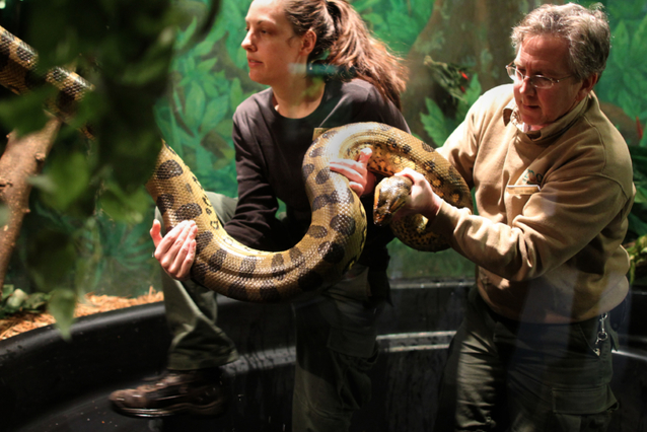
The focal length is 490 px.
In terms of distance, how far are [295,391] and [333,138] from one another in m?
0.94

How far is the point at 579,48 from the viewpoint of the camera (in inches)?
41.3

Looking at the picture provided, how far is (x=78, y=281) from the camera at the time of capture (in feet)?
1.54

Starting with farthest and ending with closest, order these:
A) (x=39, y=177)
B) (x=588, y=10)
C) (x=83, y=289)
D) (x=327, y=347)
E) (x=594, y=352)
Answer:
(x=327, y=347) > (x=594, y=352) > (x=588, y=10) > (x=83, y=289) > (x=39, y=177)

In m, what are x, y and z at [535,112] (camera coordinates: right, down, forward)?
(0.51, -0.25, 1.14)

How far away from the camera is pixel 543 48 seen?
106 centimetres

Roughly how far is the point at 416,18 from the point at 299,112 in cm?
63

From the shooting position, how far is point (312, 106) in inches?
51.0

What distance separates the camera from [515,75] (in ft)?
3.77

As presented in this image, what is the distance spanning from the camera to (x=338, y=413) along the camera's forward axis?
168cm

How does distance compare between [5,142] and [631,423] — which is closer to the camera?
[631,423]

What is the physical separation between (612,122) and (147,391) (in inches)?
63.6

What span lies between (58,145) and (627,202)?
1.25 metres

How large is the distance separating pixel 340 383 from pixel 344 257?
0.52m

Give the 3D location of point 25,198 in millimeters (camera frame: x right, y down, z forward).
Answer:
(-503, -31, 849)

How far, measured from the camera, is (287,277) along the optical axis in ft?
4.56

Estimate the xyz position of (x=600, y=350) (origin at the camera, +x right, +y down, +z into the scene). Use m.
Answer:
(0.73, 0.35, 1.27)

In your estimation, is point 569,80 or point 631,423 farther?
point 631,423

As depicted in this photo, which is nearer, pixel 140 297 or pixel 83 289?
pixel 83 289

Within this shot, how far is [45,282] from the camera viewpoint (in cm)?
43

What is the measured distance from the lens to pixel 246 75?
5.37ft

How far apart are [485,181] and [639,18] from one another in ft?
1.73

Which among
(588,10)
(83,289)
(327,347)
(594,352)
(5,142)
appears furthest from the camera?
(5,142)
